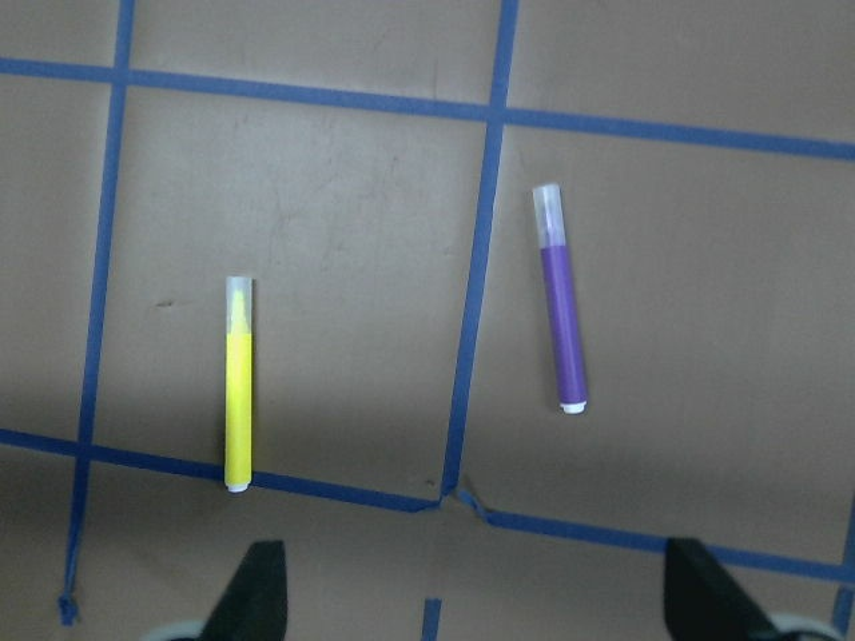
Q1. Quick one: fingertip distance to the purple pen, in cm?
A1. Approximately 22 cm

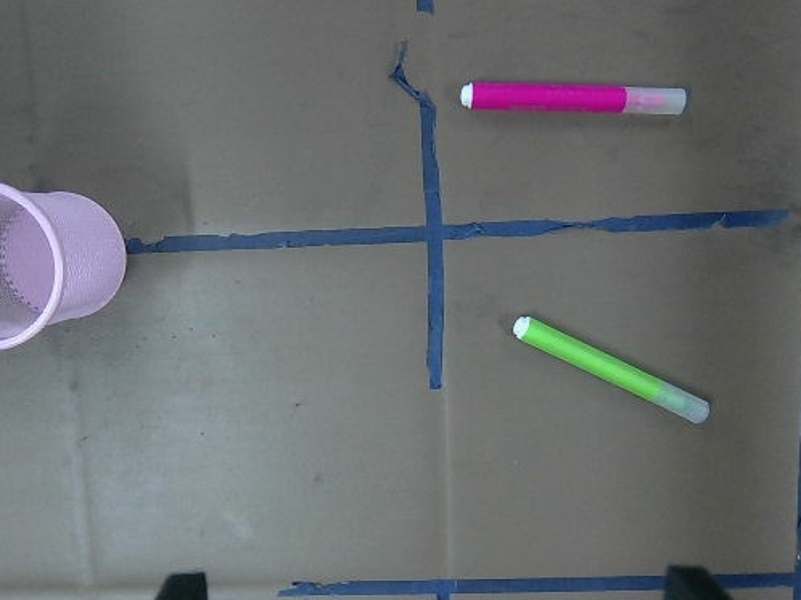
Q2. Quick one: fingertip distance to the pink pen, in cm?
A2. Approximately 36 cm

